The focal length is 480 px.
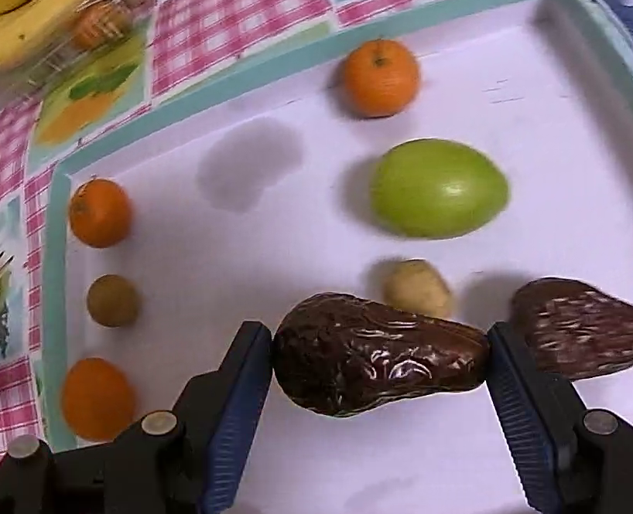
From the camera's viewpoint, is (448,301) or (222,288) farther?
(222,288)

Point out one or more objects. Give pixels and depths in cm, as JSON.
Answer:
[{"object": "green fruit", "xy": [439, 188], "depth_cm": 16.0}]

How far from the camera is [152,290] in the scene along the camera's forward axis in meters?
0.227

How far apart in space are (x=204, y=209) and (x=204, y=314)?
52 mm

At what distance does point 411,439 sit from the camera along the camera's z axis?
168 mm

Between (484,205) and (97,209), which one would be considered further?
(97,209)

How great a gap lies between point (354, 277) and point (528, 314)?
0.247 feet

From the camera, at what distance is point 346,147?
21.5cm

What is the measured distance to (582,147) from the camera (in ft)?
0.582

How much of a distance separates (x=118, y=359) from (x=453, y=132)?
0.639 feet

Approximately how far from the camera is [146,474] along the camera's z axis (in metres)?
0.068

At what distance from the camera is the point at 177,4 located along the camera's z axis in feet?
1.027

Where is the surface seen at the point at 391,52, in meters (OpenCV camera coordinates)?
(0.032, -0.088, 0.191)

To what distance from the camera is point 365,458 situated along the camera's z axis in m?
0.172

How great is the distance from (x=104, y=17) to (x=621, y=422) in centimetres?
37.1

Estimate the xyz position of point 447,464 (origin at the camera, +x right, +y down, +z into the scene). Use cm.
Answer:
(4.7, 7.9, 16.1)

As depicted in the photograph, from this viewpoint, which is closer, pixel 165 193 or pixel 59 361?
pixel 59 361

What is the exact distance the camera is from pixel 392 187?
0.549 feet
